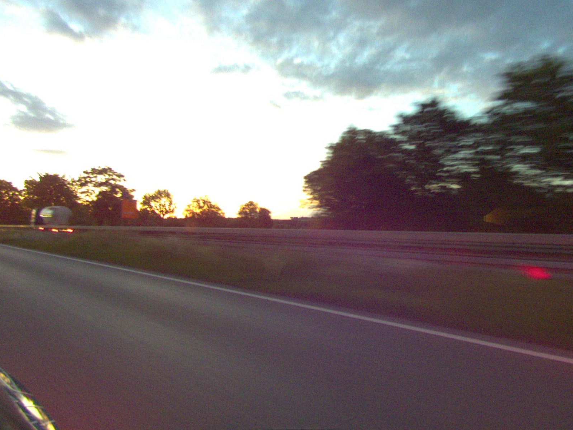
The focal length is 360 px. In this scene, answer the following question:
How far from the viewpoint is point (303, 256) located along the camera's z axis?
9223 millimetres

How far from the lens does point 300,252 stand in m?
10.1

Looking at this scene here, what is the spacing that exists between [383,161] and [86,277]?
18.6 meters

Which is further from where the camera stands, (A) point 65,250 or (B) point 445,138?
(B) point 445,138

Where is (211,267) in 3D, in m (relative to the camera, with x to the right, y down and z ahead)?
(-2.05, 1.41, 9.96)

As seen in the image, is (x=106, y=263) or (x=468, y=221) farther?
(x=468, y=221)

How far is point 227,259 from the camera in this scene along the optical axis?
1003cm

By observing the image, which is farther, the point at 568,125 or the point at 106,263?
the point at 568,125

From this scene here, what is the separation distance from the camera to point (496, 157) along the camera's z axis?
58.6ft

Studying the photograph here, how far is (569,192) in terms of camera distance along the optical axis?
1850 cm

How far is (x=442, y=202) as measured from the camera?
20049 mm

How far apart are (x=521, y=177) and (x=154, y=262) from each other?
687 inches

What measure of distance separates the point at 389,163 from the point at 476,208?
22.7 feet

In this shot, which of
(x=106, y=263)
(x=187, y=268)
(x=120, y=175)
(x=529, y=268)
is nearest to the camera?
(x=529, y=268)

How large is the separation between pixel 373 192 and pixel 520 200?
7985 millimetres

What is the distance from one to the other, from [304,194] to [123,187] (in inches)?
1363

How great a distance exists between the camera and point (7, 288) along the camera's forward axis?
8.25 metres

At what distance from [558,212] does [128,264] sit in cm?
1847

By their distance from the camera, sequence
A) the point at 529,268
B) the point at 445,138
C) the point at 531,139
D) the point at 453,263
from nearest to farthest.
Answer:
the point at 529,268 < the point at 453,263 < the point at 531,139 < the point at 445,138

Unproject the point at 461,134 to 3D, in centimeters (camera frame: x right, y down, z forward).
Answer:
(946, -422, 1889)

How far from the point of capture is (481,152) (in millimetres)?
19020

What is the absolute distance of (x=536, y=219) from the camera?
16939 millimetres

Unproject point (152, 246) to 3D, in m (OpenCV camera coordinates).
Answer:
(-4.82, 1.11, 13.18)
